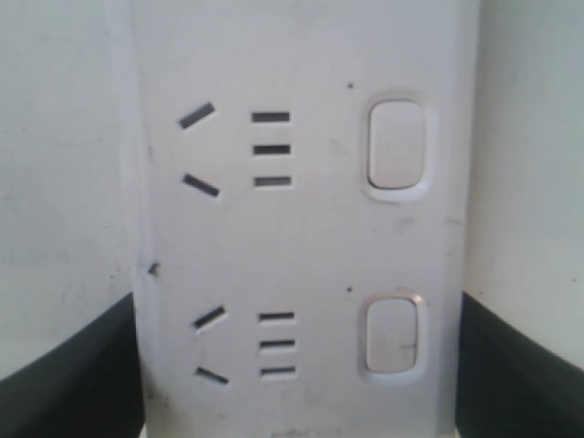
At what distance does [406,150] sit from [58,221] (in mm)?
85

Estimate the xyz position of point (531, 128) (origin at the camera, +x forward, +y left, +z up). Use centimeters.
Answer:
(10.9, -5.8, 1.7)

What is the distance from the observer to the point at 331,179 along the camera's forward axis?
6.9 centimetres

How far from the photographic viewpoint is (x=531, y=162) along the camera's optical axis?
4.36 inches

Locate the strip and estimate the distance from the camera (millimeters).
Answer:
(300, 246), 71 millimeters

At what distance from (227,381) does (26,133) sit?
0.074 metres

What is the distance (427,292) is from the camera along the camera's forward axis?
75mm

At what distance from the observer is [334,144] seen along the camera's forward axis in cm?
6.8

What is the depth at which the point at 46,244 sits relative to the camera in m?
0.111

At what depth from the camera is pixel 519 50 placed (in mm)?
105

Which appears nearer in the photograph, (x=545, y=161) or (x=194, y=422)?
(x=194, y=422)

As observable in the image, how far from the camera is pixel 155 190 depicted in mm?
68

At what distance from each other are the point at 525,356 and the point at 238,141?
0.054 meters

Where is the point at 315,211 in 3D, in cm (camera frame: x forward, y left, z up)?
(7.0, -0.4, -0.2)

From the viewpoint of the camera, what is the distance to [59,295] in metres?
0.114

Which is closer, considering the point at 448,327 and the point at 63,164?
the point at 448,327
